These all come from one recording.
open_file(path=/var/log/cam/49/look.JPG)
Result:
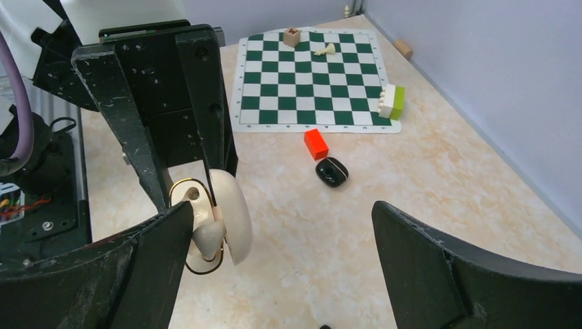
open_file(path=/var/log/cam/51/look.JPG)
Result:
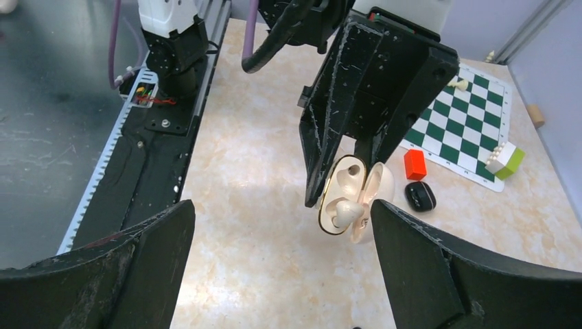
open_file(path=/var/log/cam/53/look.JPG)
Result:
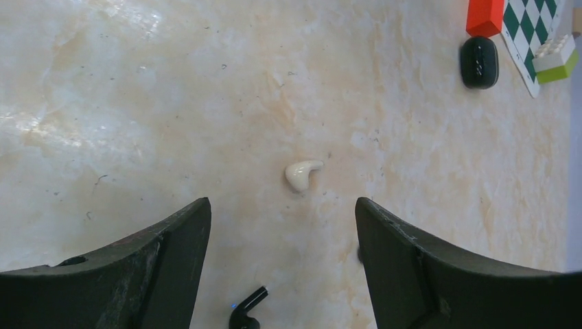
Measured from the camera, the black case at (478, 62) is 0.298m away.
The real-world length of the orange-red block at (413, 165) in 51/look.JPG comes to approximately 0.056m.
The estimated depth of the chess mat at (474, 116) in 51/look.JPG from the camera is 0.635m.
